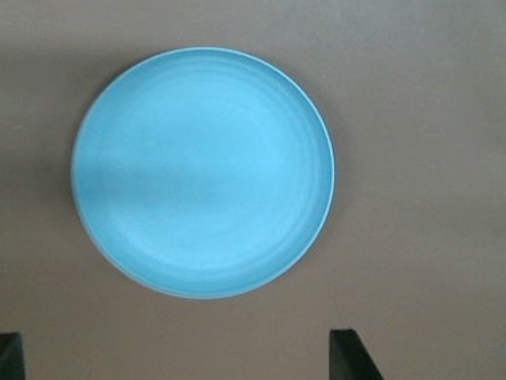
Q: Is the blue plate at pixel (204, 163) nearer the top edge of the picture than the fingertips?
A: Yes.
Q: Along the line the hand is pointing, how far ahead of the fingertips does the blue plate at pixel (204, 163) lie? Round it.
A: 25 cm.
